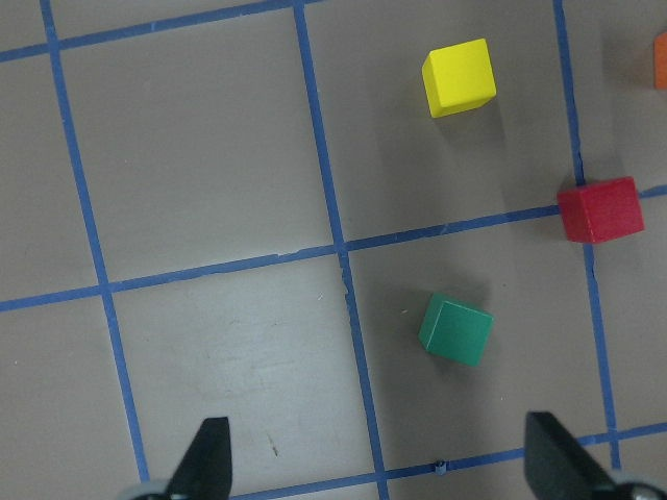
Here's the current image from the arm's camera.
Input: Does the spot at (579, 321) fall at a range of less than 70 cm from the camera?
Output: yes
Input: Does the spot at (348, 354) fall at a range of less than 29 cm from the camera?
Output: no
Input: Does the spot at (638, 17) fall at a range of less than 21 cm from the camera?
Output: no
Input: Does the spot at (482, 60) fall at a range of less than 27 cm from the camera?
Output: no
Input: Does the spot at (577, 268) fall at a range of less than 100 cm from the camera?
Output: yes
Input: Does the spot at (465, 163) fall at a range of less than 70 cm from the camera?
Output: yes
